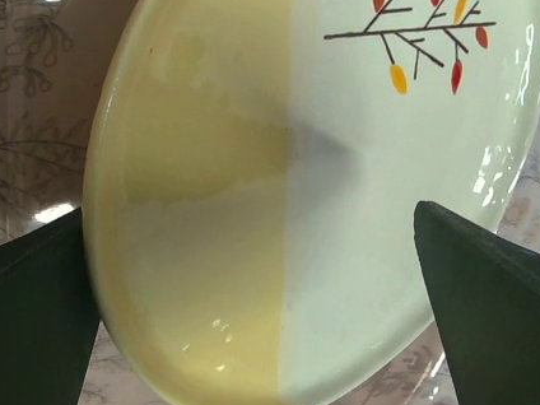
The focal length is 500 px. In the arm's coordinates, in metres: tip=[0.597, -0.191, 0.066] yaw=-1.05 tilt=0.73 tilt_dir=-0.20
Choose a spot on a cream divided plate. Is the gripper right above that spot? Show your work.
Cream divided plate: pixel (330, 61)
Going straight down, the gripper lands at: (244, 194)
Gap right in the picture ≈ 0.036 m
Gap up in the picture ≈ 0.039 m
Picture right, in the arm's axes = (cos(yaw), sin(yaw)) = (cos(-1.05), sin(-1.05)) = (0.498, -0.867)
Picture up, in the arm's axes = (-sin(yaw), cos(yaw)) = (0.867, 0.498)
Move = gap right × picture right + gap up × picture up = 0.036 × (0.498, -0.867) + 0.039 × (0.867, 0.498) = (0.052, -0.012) m
Target = tip + move = (0.597, -0.191) + (0.052, -0.012) = (0.649, -0.203) m
Distance to move = √(0.052² + (-0.012)²) = 0.053 m
Lined up (within 0.02 m)? 0.053 ≥ 0.02, so no
